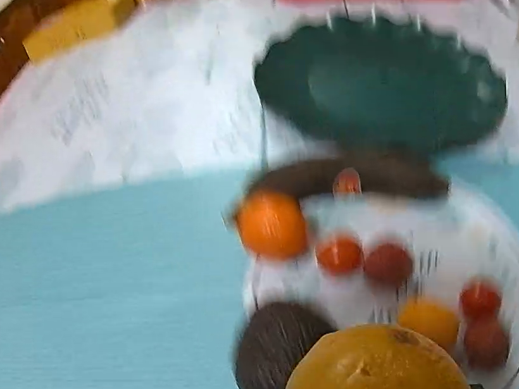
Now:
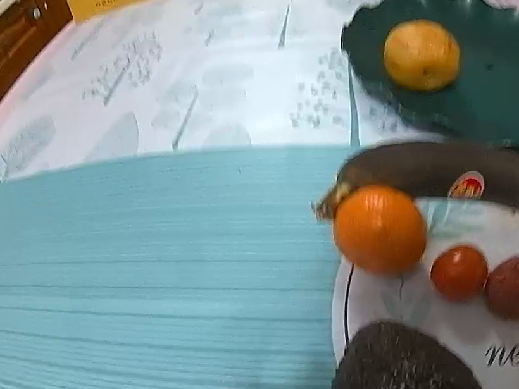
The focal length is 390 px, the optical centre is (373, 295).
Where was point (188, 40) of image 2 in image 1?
[130, 80]
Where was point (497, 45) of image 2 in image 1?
[395, 55]
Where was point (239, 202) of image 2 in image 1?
[174, 218]
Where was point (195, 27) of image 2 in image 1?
[136, 67]
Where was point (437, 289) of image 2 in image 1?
[323, 271]
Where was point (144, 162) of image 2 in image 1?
[100, 193]
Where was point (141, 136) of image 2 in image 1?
[96, 170]
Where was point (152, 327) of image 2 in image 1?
[114, 320]
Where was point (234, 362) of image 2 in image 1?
[175, 339]
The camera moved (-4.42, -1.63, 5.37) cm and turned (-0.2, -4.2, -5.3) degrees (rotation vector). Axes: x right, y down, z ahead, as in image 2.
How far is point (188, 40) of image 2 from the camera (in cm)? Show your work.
In image 1: (130, 80)
Lens distortion: too large to triangulate
Depth by eye: about 29.4 cm
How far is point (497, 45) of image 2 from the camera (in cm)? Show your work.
In image 1: (395, 55)
Lens distortion: too large to triangulate
Depth by eye: about 29.9 cm
